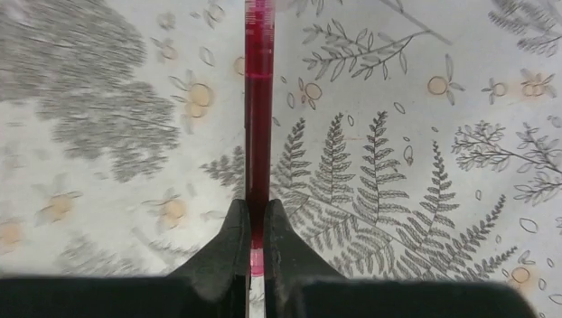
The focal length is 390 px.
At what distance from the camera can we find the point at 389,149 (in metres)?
0.188

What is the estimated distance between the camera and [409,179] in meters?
0.191

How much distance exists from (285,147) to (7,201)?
0.494ft

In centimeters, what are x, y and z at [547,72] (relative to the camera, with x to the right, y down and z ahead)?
(11.8, -3.8, 17.8)

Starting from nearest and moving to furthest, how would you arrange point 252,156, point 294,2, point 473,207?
point 252,156, point 294,2, point 473,207

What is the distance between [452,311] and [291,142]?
0.157 metres

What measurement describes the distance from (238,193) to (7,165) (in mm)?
122

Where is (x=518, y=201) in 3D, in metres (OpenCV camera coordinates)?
(0.114, 0.020, 0.192)

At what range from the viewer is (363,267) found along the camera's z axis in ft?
0.666

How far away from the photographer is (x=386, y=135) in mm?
186

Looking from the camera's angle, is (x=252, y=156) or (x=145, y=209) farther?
(x=145, y=209)

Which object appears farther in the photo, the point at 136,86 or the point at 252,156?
the point at 136,86

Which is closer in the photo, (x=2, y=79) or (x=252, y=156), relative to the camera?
(x=252, y=156)

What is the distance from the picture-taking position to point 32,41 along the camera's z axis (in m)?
0.180

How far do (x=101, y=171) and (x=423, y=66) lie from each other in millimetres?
163

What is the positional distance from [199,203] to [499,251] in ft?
0.498

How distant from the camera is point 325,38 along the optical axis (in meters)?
0.177

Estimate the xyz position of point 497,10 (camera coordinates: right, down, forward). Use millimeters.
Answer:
(93, -64, 172)

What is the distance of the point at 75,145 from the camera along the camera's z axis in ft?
0.627

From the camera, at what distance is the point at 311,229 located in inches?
7.82

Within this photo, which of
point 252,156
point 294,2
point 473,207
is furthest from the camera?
point 473,207

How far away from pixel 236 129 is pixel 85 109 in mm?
75

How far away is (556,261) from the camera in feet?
0.654
